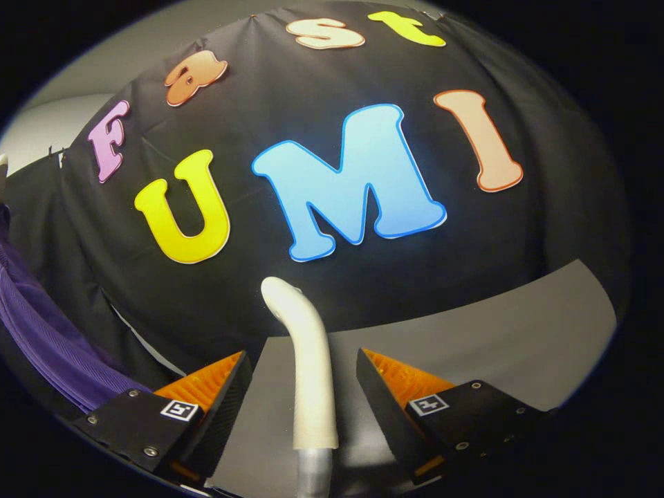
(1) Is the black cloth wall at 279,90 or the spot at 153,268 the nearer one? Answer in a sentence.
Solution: Of the black cloth wall at 279,90 and the spot at 153,268, the lower depth value goes to the black cloth wall at 279,90.
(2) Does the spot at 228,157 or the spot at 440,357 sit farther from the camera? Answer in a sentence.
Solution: When the spot at 228,157 and the spot at 440,357 are compared by camera distance, the farther is the spot at 228,157.
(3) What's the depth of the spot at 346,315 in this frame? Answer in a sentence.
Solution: The z-distance from the camera to the spot at 346,315 is 55.1 centimetres.
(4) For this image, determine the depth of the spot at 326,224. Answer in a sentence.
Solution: The distance between the camera and the spot at 326,224 comes out to 49.1 centimetres.
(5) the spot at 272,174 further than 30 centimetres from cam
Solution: yes
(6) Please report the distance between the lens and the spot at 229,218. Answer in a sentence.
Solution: From the viewpoint of this photo, the spot at 229,218 is 52.4 centimetres away.
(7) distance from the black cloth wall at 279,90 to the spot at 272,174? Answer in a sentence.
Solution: The distance from the black cloth wall at 279,90 to the spot at 272,174 is 24.7 centimetres.
